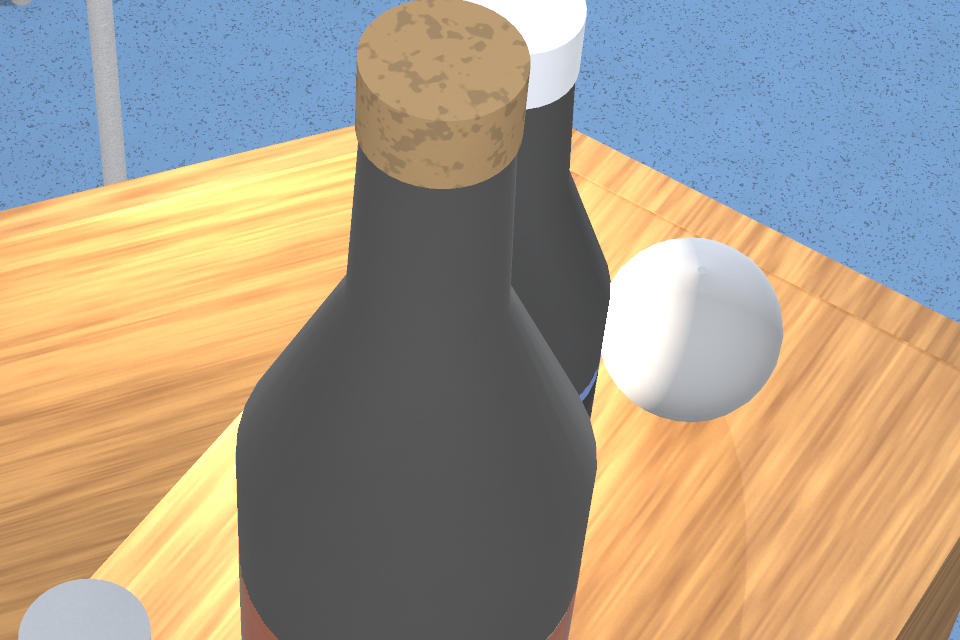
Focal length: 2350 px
- Find the distance between the ball at pixel (x=691, y=329) and the camera. In cm, please. Leave out the unit.
= 69.4
- Distance from the ball at pixel (x=691, y=329) to the bottle at pixel (x=420, y=379) (cm)? Leave out the unit.
= 25.9
- The surface at (x=920, y=403) vs the bottle at pixel (x=420, y=379): how much deeper into the scene is the first (cm)? Leave out the unit.
= 30.0
- Quick one: depth of the surface at (x=307, y=305) (cm)? Leave out the unit.
= 85.1
